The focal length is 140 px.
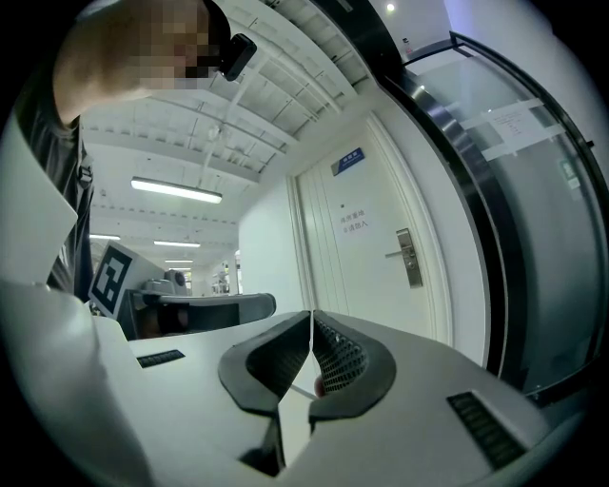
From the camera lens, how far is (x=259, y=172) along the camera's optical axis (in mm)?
1923

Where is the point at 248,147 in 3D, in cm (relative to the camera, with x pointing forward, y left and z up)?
(149.5, 71.6, 116.3)

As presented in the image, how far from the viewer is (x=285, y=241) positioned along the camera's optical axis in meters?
1.325

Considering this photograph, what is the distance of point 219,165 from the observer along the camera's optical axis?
1.493 metres

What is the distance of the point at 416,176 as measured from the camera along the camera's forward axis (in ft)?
2.113

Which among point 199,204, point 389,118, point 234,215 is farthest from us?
point 234,215

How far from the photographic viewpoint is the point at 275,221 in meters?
1.482

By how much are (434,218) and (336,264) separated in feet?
2.152

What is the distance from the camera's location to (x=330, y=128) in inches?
43.68

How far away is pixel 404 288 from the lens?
674 mm

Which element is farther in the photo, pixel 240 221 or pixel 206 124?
pixel 240 221

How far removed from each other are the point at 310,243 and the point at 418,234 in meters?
0.762

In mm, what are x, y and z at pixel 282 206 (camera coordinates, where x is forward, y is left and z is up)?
(1431, 260, 370)

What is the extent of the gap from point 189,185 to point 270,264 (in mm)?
1652

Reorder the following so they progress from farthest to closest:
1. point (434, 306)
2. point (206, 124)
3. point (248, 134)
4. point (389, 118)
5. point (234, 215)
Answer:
1. point (234, 215)
2. point (248, 134)
3. point (206, 124)
4. point (389, 118)
5. point (434, 306)

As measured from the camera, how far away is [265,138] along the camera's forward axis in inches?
55.68

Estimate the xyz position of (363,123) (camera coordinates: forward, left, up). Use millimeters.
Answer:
(887, -440, 938)

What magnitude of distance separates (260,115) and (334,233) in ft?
4.482

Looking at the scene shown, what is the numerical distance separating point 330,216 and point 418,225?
596mm

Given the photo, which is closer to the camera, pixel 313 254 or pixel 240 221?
pixel 313 254

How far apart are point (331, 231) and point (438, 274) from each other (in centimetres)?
71.3

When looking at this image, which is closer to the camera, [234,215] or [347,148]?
[347,148]

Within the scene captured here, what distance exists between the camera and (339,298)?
3.074 feet
